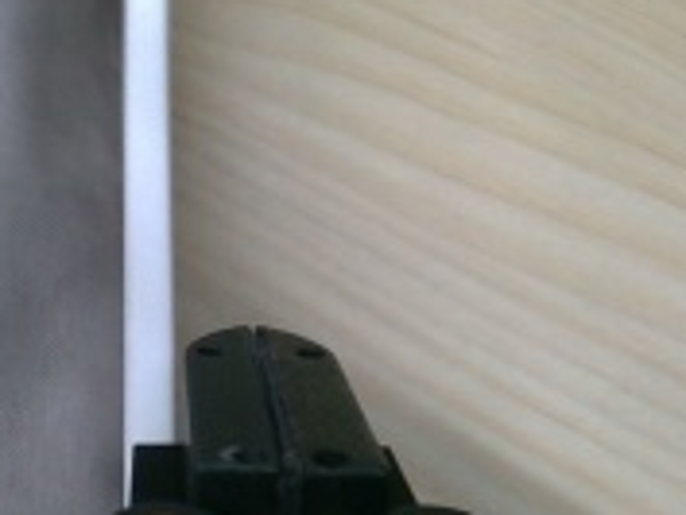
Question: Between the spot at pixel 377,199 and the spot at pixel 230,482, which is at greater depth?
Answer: The spot at pixel 377,199.

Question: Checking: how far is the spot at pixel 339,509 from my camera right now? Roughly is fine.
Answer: Approximately 76 mm.

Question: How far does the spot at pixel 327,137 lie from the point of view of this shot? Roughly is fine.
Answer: Approximately 197 mm.

